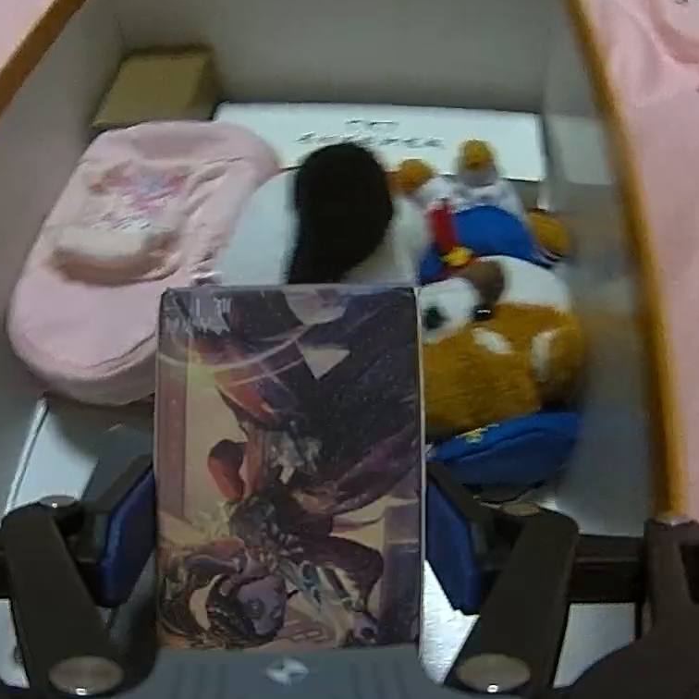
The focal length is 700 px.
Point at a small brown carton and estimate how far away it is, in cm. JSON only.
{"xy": [160, 84], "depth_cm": 30.8}
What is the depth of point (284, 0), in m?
0.297
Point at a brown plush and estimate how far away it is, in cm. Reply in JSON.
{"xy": [498, 354], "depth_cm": 21.2}
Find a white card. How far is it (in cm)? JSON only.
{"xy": [396, 131], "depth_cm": 31.3}
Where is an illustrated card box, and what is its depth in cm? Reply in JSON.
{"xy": [290, 464], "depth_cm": 12.4}
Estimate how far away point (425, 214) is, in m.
0.258
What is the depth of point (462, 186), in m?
0.265
